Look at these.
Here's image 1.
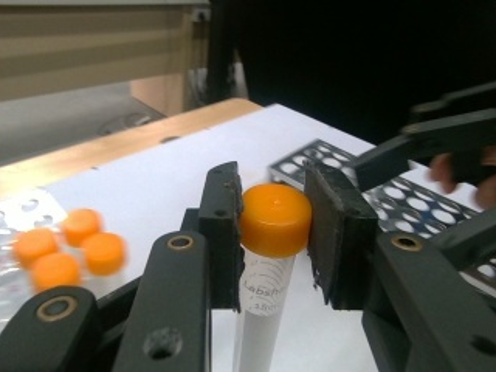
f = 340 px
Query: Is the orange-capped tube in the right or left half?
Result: left
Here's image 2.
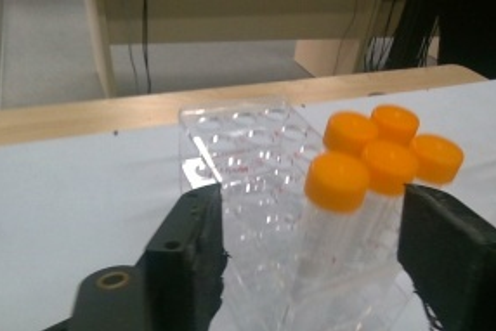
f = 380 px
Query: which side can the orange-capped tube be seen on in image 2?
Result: right
